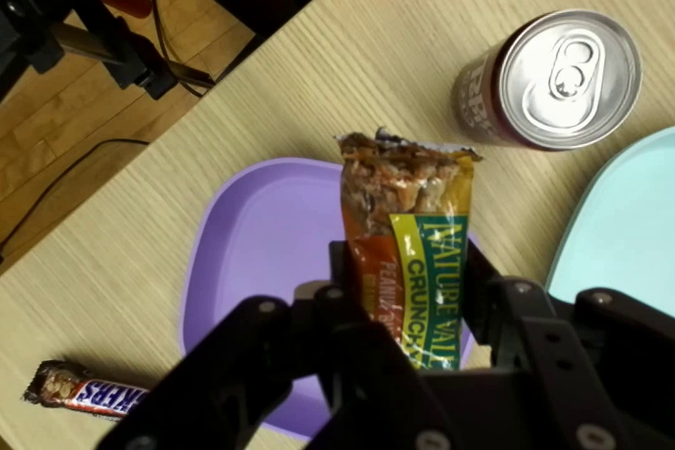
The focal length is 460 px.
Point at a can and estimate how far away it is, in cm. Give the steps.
Location: (546, 91)
Edges: (512, 34), (588, 144)
Size in pixels = √((588 − 512)² + (144 − 34)²) = 134 px
Actual size ≈ 5.4 cm
Depth = focal length × actual size ÷ size in pixels = 460 × 5.4 ÷ 134 = 18.5 cm
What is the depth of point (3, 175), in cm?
113.3
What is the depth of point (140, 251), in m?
0.327
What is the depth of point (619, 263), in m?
0.291
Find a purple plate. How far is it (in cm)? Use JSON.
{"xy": [271, 224], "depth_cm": 31.0}
